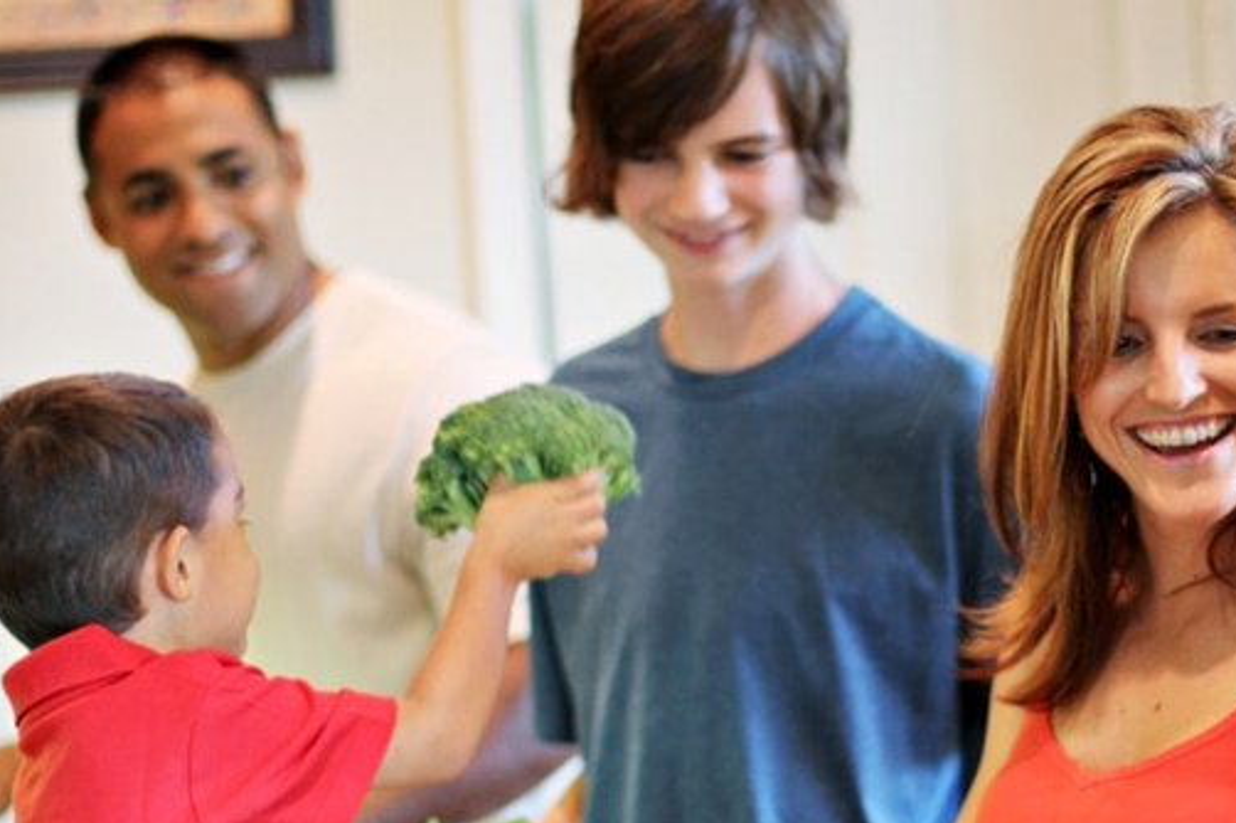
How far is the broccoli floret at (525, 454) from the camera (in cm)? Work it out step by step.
Edges: (415, 476), (635, 432)
Real span ≈ 16.2 cm
Span in the image = √((635 - 415)² + (476 - 432)²) = 224 px
Focal length ≈ 2480 px
Depth = focal length · real span / span in the image = 2480 · 16.2 / 224 = 179.4 cm
